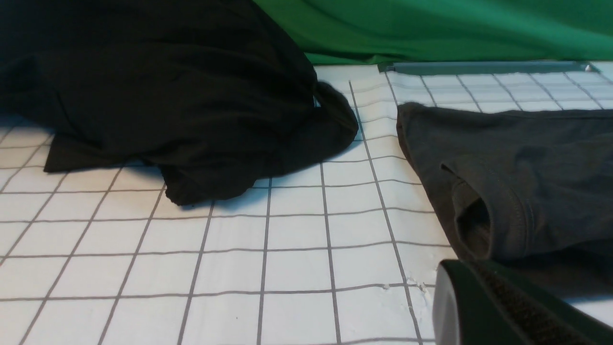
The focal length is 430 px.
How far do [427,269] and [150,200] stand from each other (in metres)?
0.23

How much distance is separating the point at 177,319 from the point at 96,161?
0.21 m

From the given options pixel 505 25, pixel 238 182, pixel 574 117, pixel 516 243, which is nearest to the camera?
pixel 516 243

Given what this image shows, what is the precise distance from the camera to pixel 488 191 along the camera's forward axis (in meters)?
0.28

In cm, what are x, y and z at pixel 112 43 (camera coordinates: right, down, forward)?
(-16.9, -11.6, 37.5)

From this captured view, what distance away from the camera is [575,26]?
22.86 inches

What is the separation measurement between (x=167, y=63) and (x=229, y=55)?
0.05m

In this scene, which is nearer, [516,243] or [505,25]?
[516,243]

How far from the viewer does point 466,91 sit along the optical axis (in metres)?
0.52

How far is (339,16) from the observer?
22.22 inches

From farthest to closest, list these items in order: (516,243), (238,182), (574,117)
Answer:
(574,117)
(238,182)
(516,243)

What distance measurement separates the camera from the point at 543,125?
0.43 m

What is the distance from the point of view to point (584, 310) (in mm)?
276

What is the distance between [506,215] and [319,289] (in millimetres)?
128

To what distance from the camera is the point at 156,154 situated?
13.79 inches

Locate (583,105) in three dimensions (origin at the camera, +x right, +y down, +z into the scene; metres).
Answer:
(0.311, -0.082, 0.491)

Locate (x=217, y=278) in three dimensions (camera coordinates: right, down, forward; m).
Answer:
(-0.063, 0.070, 0.301)

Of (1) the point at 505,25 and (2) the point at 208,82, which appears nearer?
(2) the point at 208,82

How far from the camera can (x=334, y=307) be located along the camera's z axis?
11.01 inches

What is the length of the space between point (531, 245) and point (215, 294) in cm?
20.4

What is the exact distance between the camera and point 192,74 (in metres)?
0.36

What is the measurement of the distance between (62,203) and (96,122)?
0.08 metres
